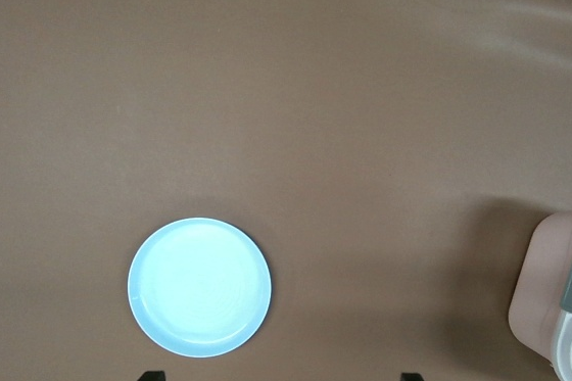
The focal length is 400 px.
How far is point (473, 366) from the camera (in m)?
0.57
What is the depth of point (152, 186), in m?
0.52
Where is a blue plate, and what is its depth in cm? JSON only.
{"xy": [198, 282], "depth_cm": 53.2}
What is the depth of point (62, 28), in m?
0.50
